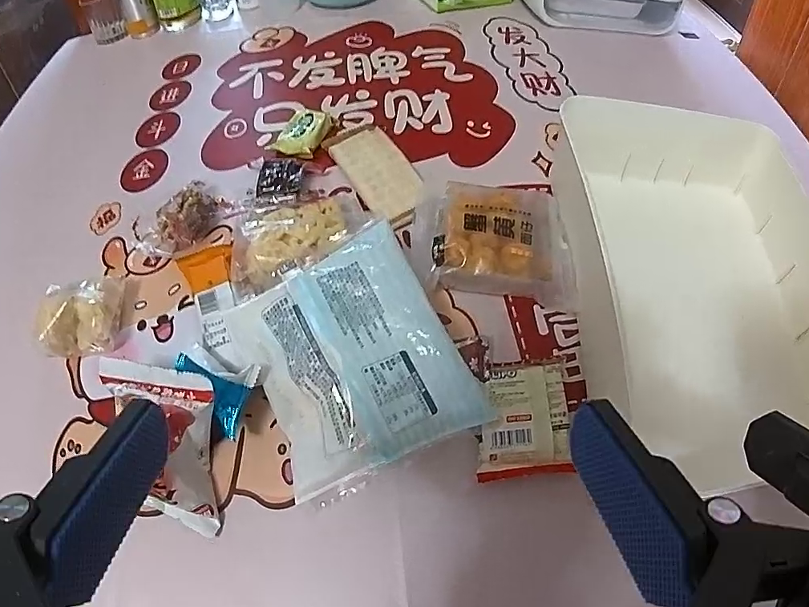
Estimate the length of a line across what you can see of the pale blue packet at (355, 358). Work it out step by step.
Actual span ≈ 11.4 cm
Endpoints: (269, 403), (437, 316)
Span in the image = √((437 − 269)² + (403 − 316)²) = 189 px
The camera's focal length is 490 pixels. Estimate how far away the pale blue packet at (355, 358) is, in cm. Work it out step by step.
Depth = focal length × actual span / span in the image = 490 × 11.4 / 189 = 29.6 cm
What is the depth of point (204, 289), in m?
0.345
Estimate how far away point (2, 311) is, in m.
0.363
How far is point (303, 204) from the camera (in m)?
0.373
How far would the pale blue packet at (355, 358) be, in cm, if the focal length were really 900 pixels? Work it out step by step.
Depth = focal length × actual span / span in the image = 900 × 11.4 / 189 = 54.3 cm
